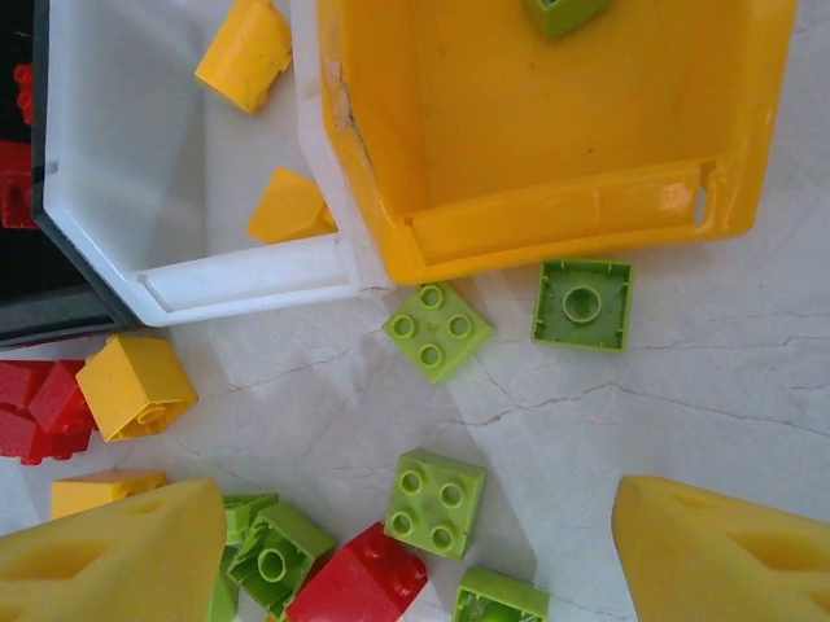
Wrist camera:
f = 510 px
Operator: In this image, is the red brick at pixel (355,583) less than 8 cm from the tips of the fingers? True or false?
Robot: False
